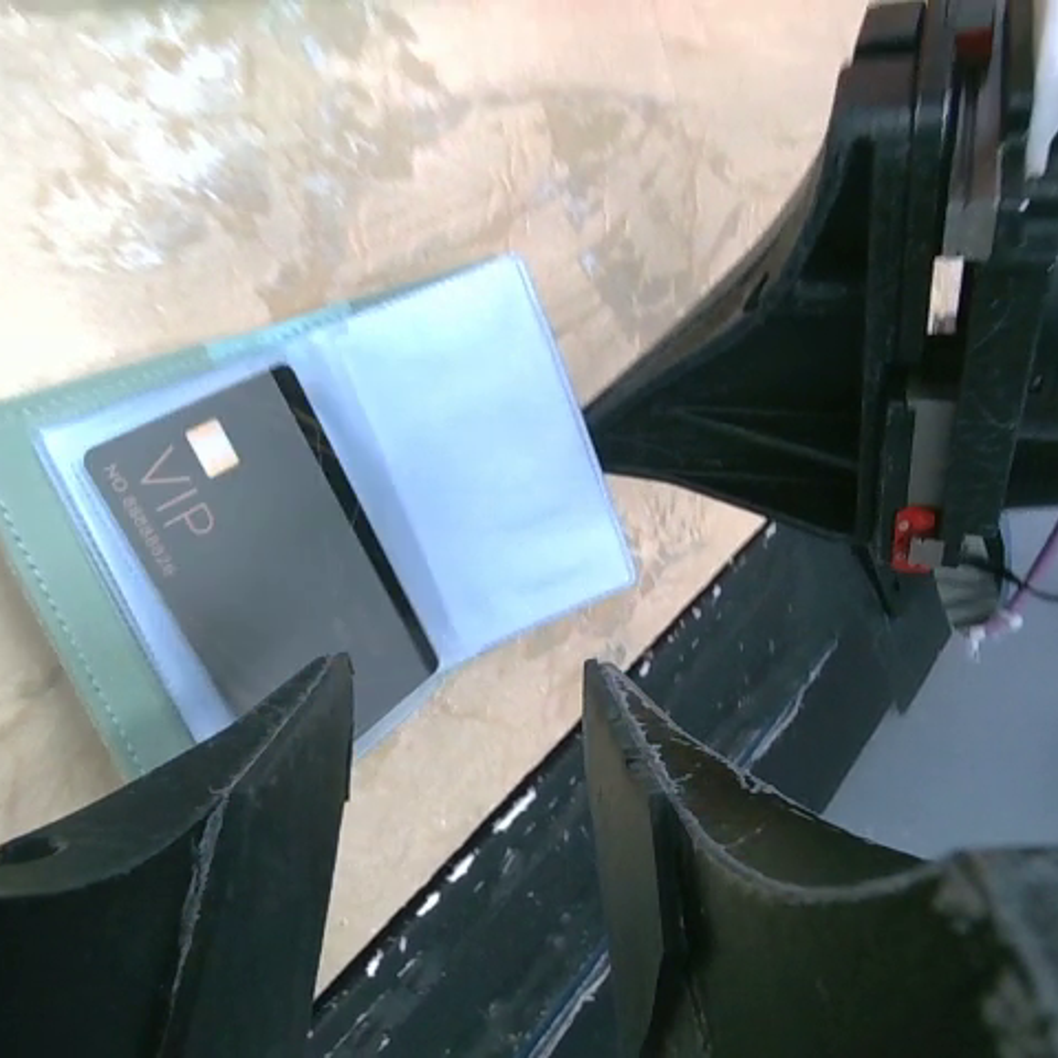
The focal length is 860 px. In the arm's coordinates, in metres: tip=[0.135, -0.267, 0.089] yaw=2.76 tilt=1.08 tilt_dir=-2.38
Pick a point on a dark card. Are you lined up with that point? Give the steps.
Dark card: at (267, 563)
Spot straight below the gripper: (278, 657)
Offset right in the image ≈ -0.009 m
Offset up in the image ≈ 0.022 m
Image right, in the arm's axes = (cos(yaw), sin(yaw)) = (cos(2.76), sin(2.76)) = (-0.928, 0.372)
Image up, in the arm's axes = (-sin(yaw), cos(yaw)) = (-0.372, -0.928)
Move = offset right × image right + offset up × image up = -0.009 × (-0.928, 0.372) + 0.022 × (-0.372, -0.928) = (0.000, -0.024) m
Target = tip + move = (0.135, -0.267) + (0.000, -0.024) = (0.135, -0.291) m
Distance to move = √(0.000² + (-0.024)²) = 0.024 m
Lined up (within 0.02 m)? 0.024 ≥ 0.02, so no
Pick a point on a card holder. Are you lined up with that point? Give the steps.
Card holder: at (457, 422)
Spot straight below the gripper: (278, 657)
Offset right in the image ≈ 0.037 m
Offset up in the image ≈ 0.060 m
Image right, in the arm's axes = (cos(yaw), sin(yaw)) = (cos(2.76), sin(2.76)) = (-0.928, 0.372)
Image up, in the arm's axes = (-sin(yaw), cos(yaw)) = (-0.372, -0.928)
Move = offset right × image right + offset up × image up = 0.037 × (-0.928, 0.372) + 0.060 × (-0.372, -0.928) = (-0.057, -0.042) m
Target = tip + move = (0.135, -0.267) + (-0.057, -0.042) = (0.078, -0.309) m
Distance to move = √((-0.057)² + (-0.042)²) = 0.071 m
Lined up (within 0.02 m)? 0.071 ≥ 0.02, so no
